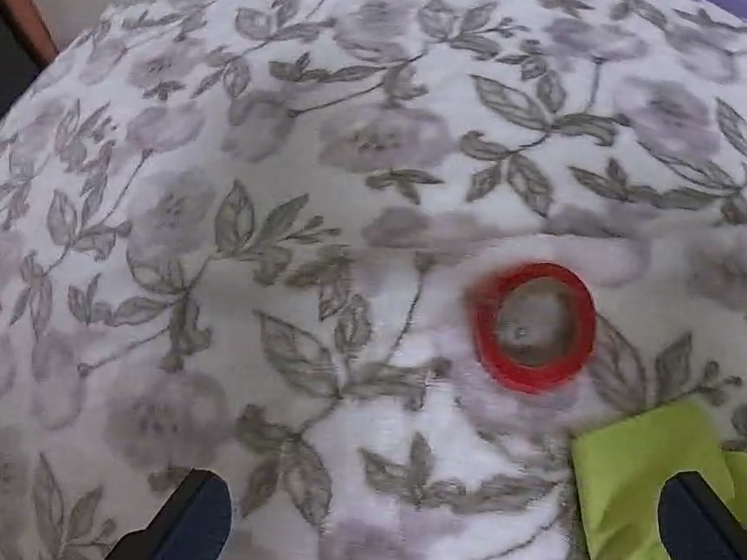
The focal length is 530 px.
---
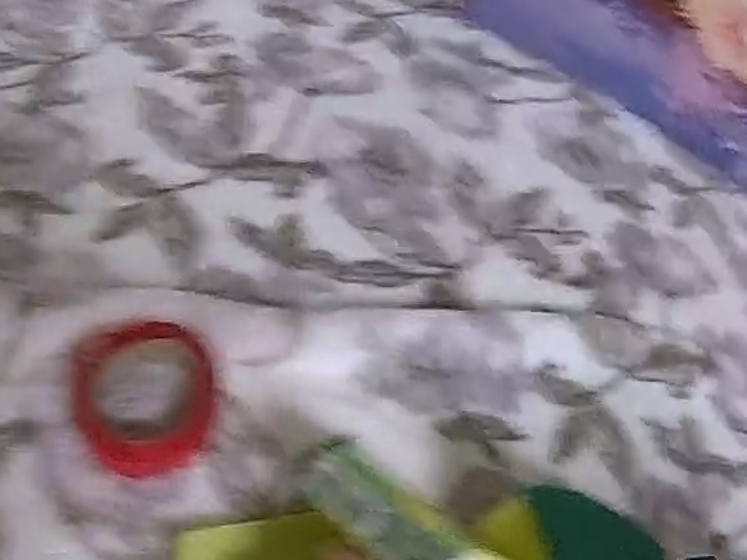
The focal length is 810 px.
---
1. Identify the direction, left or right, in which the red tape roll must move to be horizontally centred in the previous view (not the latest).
left
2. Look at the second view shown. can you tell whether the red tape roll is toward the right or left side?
left
